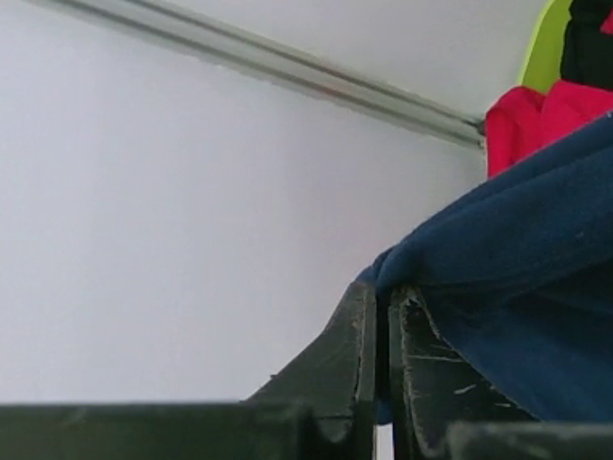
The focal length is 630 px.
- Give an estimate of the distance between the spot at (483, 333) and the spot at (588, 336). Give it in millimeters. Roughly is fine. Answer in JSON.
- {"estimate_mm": 29}
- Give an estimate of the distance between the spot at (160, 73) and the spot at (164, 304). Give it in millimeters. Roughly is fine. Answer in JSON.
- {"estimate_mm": 221}
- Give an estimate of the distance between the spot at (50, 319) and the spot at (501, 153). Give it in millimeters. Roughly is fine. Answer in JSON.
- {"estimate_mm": 430}
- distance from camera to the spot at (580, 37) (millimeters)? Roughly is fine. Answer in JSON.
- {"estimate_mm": 558}
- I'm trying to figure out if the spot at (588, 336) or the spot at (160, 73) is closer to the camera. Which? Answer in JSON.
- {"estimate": "spot at (588, 336)"}
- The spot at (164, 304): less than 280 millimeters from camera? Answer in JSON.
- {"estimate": false}
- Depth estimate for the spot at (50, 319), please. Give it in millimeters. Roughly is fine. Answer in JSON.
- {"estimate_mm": 430}
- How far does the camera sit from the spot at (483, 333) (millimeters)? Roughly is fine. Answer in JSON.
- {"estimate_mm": 150}
